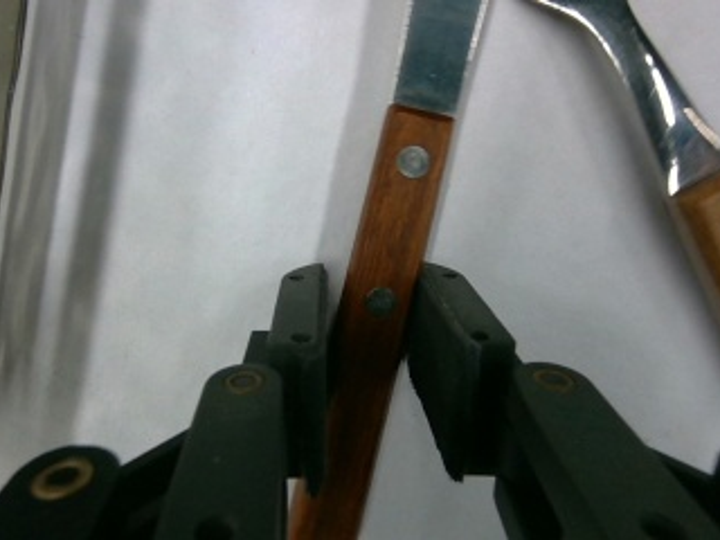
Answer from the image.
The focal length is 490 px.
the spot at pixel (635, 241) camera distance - 11.0 cm
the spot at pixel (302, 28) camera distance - 10.4 cm
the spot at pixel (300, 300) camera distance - 8.1 cm
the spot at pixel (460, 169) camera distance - 10.8 cm
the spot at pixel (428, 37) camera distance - 8.6 cm
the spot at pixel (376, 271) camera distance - 8.7 cm
